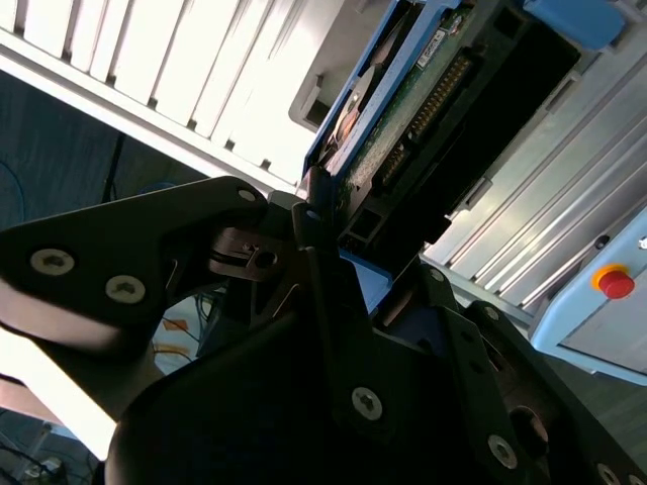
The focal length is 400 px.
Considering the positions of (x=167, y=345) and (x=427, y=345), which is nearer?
(x=427, y=345)

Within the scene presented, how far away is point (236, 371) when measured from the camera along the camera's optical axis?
68 mm

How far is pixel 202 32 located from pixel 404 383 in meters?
0.353

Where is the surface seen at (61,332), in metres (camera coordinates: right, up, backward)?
(-0.044, -0.016, -0.067)

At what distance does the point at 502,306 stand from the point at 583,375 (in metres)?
1.742

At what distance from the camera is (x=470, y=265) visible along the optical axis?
1.530 ft

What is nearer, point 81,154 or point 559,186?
point 559,186

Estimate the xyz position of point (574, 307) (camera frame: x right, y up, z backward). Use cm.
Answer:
(28.1, -7.5, -44.2)

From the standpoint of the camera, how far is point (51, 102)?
1.186 metres

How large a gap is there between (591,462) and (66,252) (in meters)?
0.113

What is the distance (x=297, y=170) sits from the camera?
40.6cm

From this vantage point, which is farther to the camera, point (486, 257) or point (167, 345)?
point (167, 345)

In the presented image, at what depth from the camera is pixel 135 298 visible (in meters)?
0.071

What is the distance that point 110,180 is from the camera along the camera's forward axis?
1.188 m

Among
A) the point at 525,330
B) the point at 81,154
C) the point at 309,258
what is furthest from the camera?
the point at 81,154

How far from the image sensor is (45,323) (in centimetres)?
6.7

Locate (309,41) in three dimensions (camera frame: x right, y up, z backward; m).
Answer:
(-0.011, 0.171, -0.343)

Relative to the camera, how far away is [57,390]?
6.9 cm

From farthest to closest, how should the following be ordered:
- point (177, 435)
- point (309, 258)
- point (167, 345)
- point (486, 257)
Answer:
point (167, 345)
point (486, 257)
point (309, 258)
point (177, 435)

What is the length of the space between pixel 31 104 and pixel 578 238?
1442mm

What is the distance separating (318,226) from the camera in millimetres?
115

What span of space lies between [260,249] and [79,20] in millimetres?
351

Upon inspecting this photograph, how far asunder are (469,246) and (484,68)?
376mm
